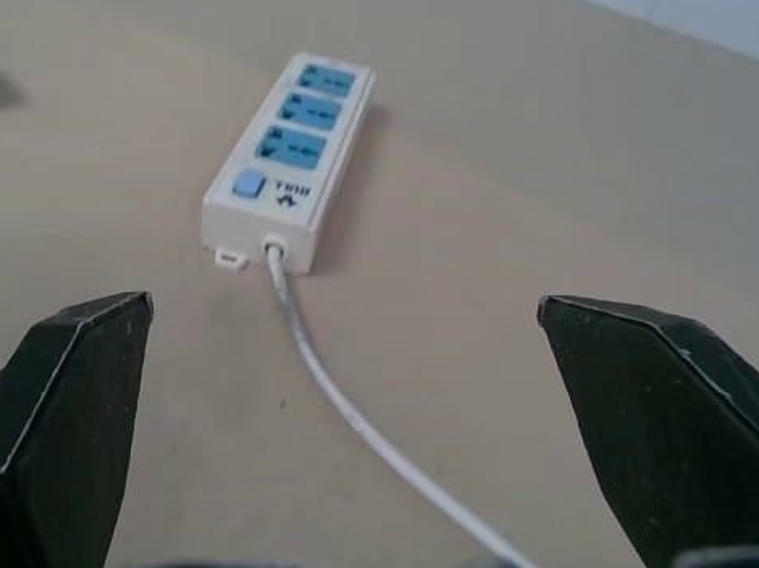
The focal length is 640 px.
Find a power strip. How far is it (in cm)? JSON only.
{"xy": [270, 194], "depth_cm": 30.8}
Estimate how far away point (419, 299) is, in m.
0.330
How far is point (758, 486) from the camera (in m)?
0.060
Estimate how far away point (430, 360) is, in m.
0.303
